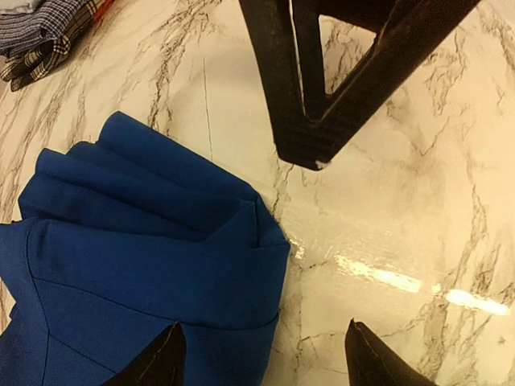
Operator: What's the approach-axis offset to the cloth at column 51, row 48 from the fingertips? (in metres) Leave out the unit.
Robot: 0.206
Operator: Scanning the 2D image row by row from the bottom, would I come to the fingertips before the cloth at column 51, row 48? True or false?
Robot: True
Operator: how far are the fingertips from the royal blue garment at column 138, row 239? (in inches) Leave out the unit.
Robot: 3.2
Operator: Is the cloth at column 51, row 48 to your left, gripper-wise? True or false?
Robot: True
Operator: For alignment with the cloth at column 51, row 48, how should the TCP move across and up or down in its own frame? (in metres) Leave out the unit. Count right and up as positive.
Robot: [-0.249, 0.156]
